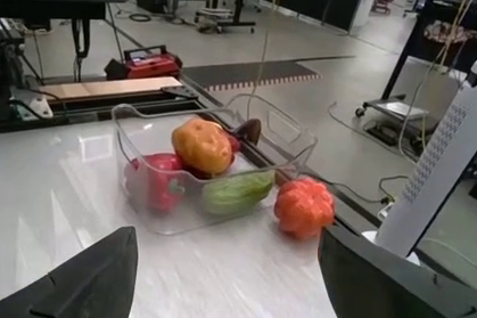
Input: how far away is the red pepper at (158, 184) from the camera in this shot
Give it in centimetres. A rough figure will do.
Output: 43 centimetres
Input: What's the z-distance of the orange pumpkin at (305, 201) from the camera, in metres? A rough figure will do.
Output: 0.47 metres
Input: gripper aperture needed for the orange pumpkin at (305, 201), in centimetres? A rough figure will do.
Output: 7 centimetres
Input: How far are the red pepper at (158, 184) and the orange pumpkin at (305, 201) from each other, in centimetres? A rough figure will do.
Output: 19 centimetres
